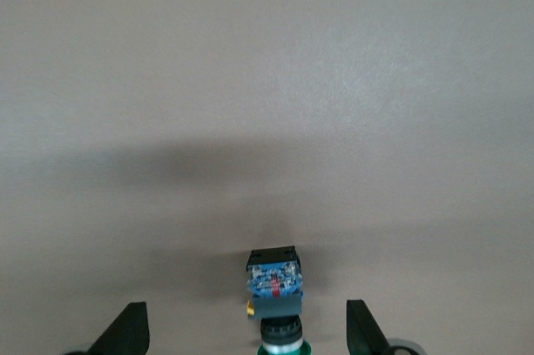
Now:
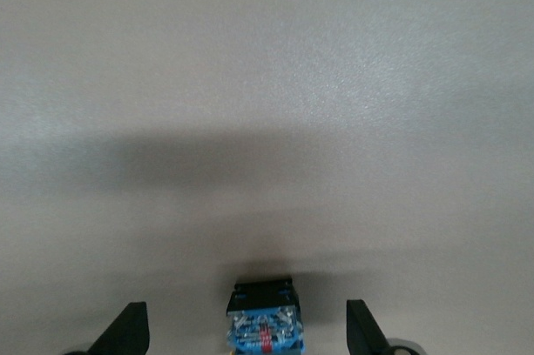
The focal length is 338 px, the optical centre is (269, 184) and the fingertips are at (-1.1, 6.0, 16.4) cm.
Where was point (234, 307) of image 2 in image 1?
[253, 262]
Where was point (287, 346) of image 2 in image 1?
[291, 291]
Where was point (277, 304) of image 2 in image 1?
[284, 260]
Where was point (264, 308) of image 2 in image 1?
[274, 262]
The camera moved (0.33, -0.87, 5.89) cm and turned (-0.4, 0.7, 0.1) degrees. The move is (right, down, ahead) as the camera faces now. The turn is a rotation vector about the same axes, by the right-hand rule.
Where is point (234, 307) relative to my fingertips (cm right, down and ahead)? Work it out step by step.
Same point in image 1: (253, 262)
Lens distortion: small
Without the rotation = (253, 262) rotated by (0.4, -0.7, -0.1) degrees = (249, 260)
Parallax in y = 260 - 307 = -47 px
Pixels from centre = 260 - 184 = 76 px
Depth = (focal length × move down - pixels from centre × move ahead) / parallax = (338 × (-0.87) - 76 × 5.89) / (-47) = (-294.06 - 447.64) / (-47) = -741.7 / (-47) = 15.8 cm
Right of the camera = (x - centre x) × depth / focal length = (234 - 269) × 15.8 / 338 = -1.6 cm
Down from the camera = (y - centre y) × depth / focal length = (307 - 184) × 15.8 / 338 = 5.7 cm
Offset = (right, down, depth) - fingertips = (-1.6, 5.7, 15.8) - (-1.1, 6.0, 16.4) = (-0.5, -0.3, -0.6) cm
If I closed now, would that point be between the fingertips? yes
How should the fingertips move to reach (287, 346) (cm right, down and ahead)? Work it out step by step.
Same point in image 1: (291, 291)
Lens distortion: small
Without the rotation = (291, 291) rotated by (0.4, -0.7, -0.1) degrees = (287, 288)
Parallax in y = 288 - 346 = -58 px
Pixels from centre = 288 - 184 = 104 px
Depth = (focal length × move down - pixels from centre × move ahead) / parallax = (338 × (-0.87) - 104 × 5.89) / (-58) = (-294.06 - 612.56) / (-58) = -906.62 / (-58) = 15.6 cm
Right of the camera = (x - centre x) × depth / focal length = (287 - 269) × 15.6 / 338 = 0.8 cm
Down from the camera = (y - centre y) × depth / focal length = (346 - 184) × 15.6 / 338 = 7.5 cm
Offset = (right, down, depth) - fingertips = (0.8, 7.5, 15.6) - (-1.1, 6.0, 16.4) = (1.9, 1.5, -0.8) cm
If I closed now, would that point be between the fingertips? maybe
